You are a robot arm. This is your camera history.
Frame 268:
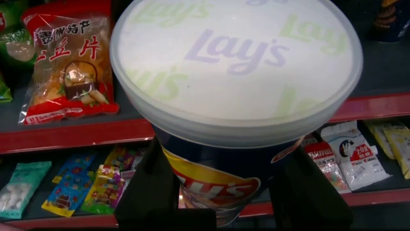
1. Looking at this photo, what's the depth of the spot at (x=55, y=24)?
39.9 centimeters
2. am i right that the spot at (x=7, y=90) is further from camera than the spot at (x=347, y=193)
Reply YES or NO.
NO
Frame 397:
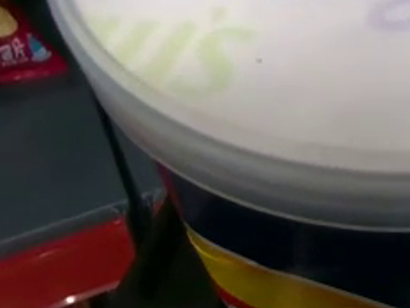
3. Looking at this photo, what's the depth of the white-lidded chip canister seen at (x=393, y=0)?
5.3 centimeters
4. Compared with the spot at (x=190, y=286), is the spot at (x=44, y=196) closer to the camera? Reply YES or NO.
NO
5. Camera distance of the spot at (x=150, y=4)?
5.7 centimeters
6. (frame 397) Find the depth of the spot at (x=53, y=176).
36.0 centimeters
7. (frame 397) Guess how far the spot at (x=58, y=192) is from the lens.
34.8 centimeters
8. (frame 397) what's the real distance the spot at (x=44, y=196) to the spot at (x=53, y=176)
1.7 centimeters
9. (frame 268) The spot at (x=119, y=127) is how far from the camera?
34.1 centimeters
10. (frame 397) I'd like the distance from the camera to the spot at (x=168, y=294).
8.1 centimeters
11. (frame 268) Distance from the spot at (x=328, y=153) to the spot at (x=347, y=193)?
12.6 centimeters
